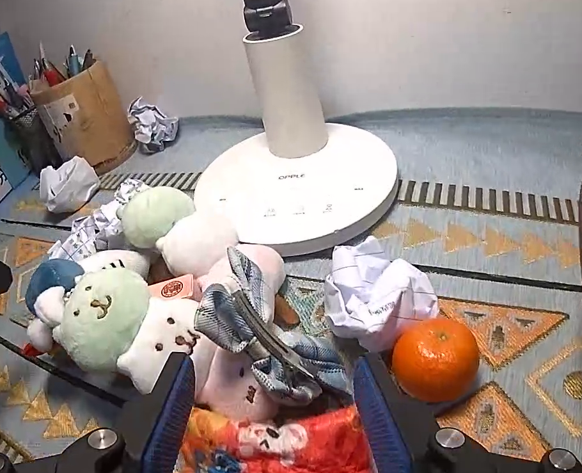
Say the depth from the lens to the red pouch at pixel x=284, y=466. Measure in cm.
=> about 13.7cm
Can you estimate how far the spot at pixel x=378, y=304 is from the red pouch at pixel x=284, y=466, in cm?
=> about 8.2cm
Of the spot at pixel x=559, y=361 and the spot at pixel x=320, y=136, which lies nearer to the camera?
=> the spot at pixel x=559, y=361
